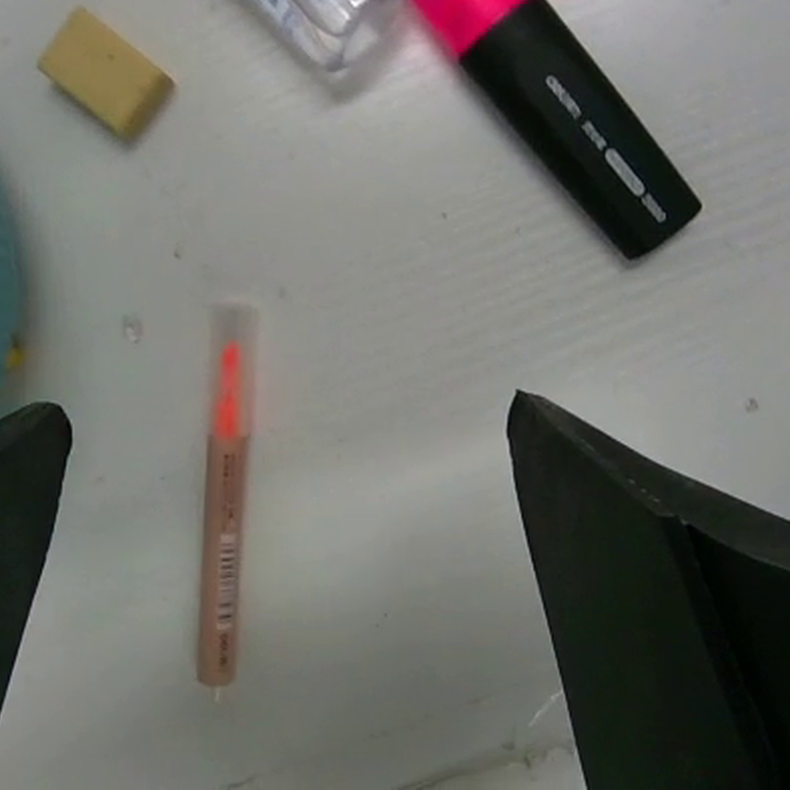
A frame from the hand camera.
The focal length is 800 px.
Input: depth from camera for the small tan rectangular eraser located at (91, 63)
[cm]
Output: Roughly 22.6 cm
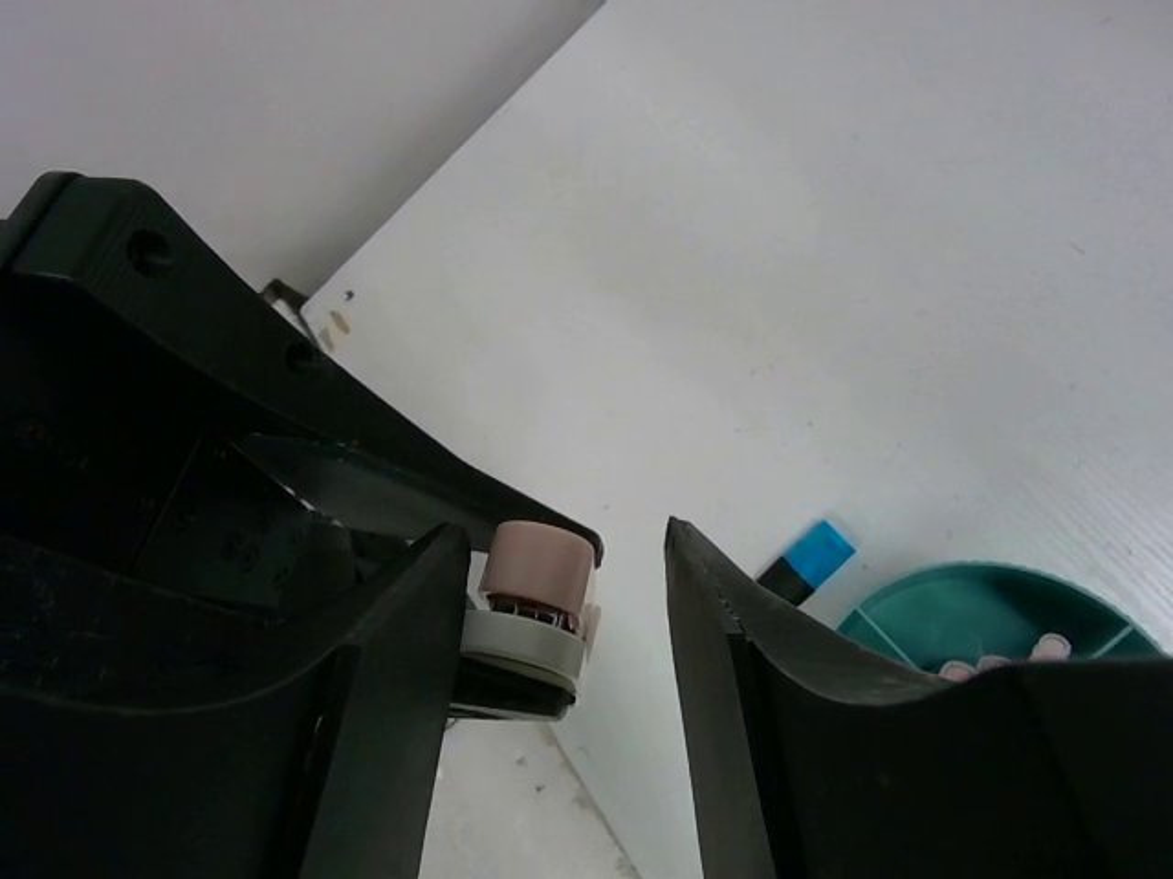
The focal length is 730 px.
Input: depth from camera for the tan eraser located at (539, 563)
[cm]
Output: Roughly 14.8 cm
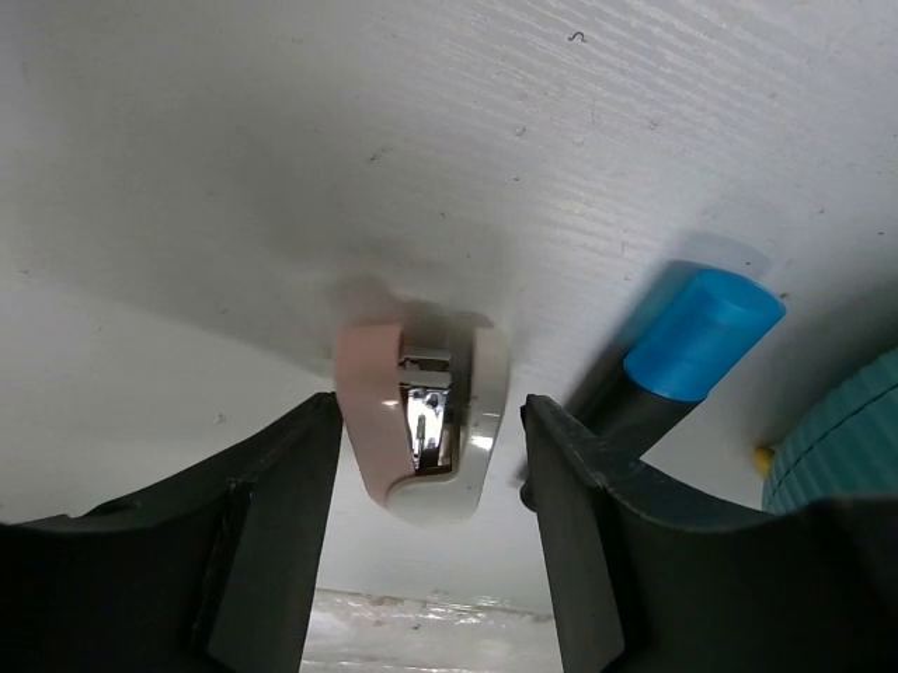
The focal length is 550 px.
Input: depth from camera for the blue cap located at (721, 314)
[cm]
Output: Roughly 12.7 cm
